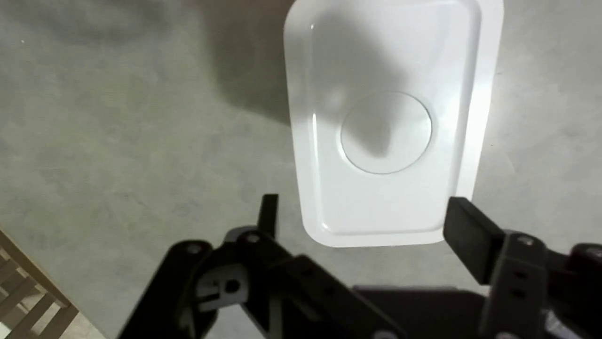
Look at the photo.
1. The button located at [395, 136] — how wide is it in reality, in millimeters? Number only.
51
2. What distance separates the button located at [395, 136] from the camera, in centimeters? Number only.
19.7
